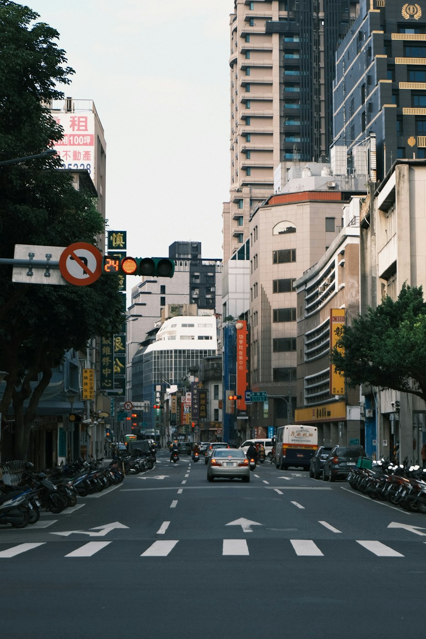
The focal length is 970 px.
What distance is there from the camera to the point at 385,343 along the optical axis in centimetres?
3562

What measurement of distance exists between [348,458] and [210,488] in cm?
870

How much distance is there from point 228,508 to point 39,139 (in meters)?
10.1

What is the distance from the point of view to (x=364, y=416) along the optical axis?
65.0m

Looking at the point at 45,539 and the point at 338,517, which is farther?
the point at 338,517

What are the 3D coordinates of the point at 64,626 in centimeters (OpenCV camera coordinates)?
(-130, 270, 850)

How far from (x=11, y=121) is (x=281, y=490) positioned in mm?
16179

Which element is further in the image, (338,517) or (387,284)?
(387,284)

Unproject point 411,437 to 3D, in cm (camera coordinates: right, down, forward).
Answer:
(1078, 643, 5243)

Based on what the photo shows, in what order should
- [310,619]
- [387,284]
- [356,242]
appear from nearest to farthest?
[310,619] → [387,284] → [356,242]

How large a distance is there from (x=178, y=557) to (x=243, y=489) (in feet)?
59.5

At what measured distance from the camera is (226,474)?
3697 centimetres

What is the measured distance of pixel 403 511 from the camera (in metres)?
25.2

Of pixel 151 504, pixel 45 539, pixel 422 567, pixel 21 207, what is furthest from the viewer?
pixel 151 504

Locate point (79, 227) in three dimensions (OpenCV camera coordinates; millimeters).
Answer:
(-3299, -2267, 23820)

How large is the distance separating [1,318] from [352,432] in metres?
54.1

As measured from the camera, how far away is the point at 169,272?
16.4 m

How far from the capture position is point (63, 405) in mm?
47372

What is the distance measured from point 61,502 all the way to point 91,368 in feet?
177

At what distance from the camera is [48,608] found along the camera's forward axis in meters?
9.48

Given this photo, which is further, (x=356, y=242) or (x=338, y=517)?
(x=356, y=242)

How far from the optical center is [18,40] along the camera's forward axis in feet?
69.2

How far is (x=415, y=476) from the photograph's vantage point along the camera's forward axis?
2695cm
